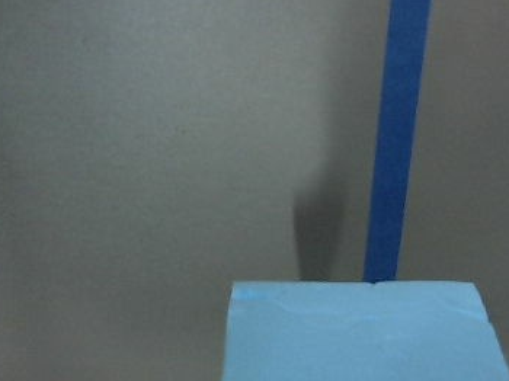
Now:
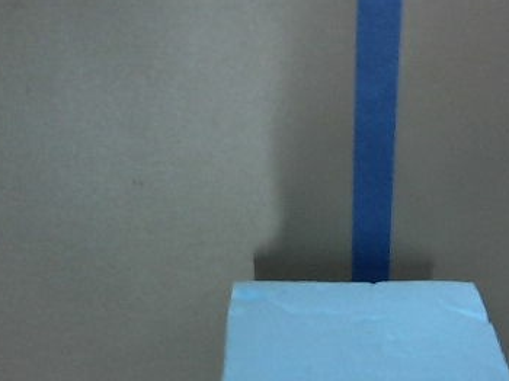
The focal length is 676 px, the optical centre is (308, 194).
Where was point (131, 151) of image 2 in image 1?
[176, 101]
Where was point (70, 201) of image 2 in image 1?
[117, 144]
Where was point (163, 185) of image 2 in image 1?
[203, 134]
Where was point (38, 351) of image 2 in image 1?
[76, 280]
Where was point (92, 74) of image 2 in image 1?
[146, 28]
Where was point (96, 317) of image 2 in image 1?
[132, 252]
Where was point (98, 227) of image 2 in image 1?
[140, 169]
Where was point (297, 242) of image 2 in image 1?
[321, 192]
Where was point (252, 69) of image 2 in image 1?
[293, 31]
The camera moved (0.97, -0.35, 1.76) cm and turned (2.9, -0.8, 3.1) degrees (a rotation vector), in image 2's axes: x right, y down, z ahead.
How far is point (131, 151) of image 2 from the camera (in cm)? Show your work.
In image 1: (176, 101)
Lens distortion: small
Corrected for the turn = (176, 101) rotated by (-2.9, 0.8, -3.1) degrees = (183, 143)
Parallax in x = 183 - 131 = 52 px
Pixels from centre = 183 - 308 = -125 px
Depth = (focal length * move right - pixels from centre * move ahead) / parallax = (676 * 0.97 - (-125) * 1.76) / 52 = (655.72 - (-220)) / 52 = 875.72 / 52 = 16.8 cm
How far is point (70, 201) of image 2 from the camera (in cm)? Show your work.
In image 1: (117, 144)
Lens distortion: small
Corrected for the turn = (117, 144) rotated by (-2.9, 0.8, -3.1) degrees = (126, 188)
Parallax in x = 126 - 70 = 56 px
Pixels from centre = 126 - 308 = -182 px
Depth = (focal length * move right - pixels from centre * move ahead) / parallax = (676 * 0.97 - (-182) * 1.76) / 56 = (655.72 - (-320.32)) / 56 = 976.04 / 56 = 17.4 cm
